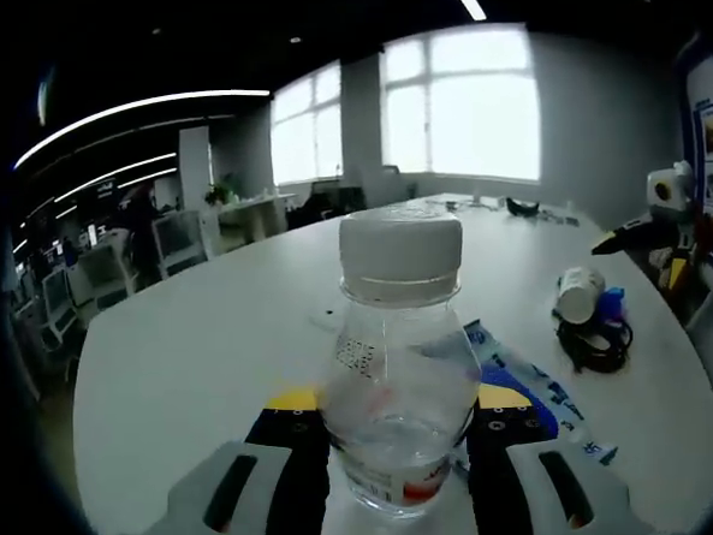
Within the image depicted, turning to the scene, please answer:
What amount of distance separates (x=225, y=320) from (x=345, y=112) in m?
3.332

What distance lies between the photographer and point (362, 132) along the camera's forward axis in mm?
2896

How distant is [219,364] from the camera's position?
0.900 ft

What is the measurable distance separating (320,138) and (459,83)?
6.936 feet

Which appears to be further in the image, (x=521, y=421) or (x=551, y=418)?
(x=551, y=418)

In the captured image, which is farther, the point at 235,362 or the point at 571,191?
the point at 571,191

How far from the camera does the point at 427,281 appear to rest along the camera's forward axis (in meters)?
0.058

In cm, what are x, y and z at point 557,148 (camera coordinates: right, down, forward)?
(173.1, -110.8, 156.4)

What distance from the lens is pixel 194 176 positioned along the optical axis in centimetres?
435.0

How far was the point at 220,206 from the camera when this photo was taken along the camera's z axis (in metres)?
2.922

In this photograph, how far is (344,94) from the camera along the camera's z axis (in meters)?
2.856

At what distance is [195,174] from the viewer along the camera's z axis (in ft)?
14.322

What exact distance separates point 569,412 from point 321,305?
35.9cm

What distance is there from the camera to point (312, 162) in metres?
3.647

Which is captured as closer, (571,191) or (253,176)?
(571,191)

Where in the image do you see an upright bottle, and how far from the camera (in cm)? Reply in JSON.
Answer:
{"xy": [398, 358], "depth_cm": 6.3}

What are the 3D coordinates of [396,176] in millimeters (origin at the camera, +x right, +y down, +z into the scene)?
(265, -643, 1699)

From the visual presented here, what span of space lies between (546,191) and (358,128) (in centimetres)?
229.6
